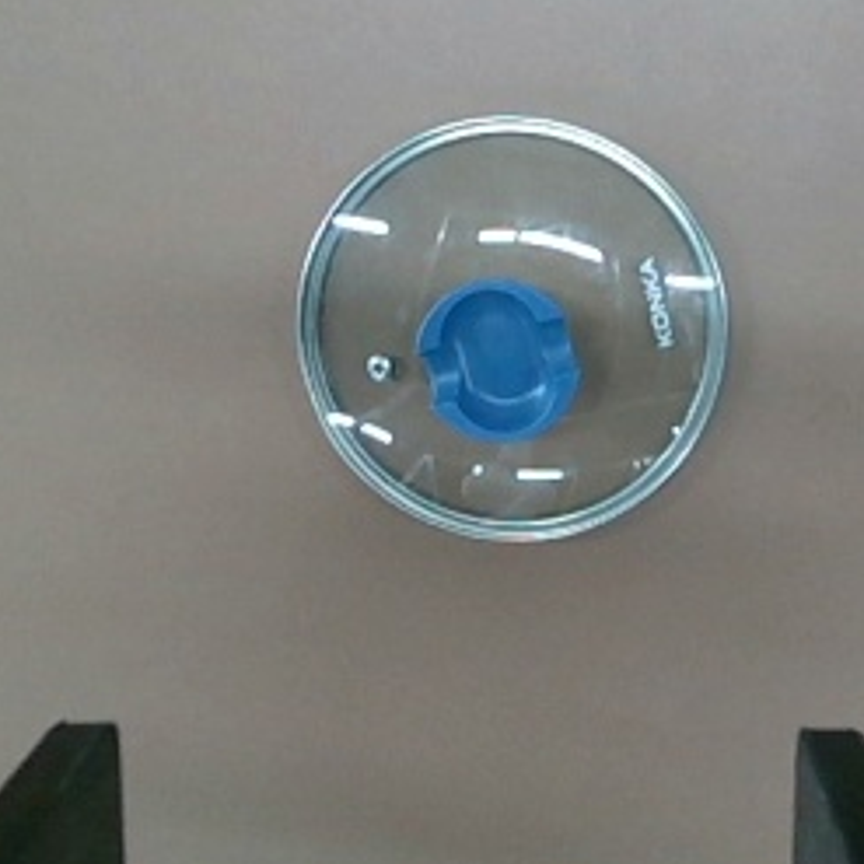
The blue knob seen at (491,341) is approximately 52 mm in width.
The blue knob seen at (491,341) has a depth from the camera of 491 mm.
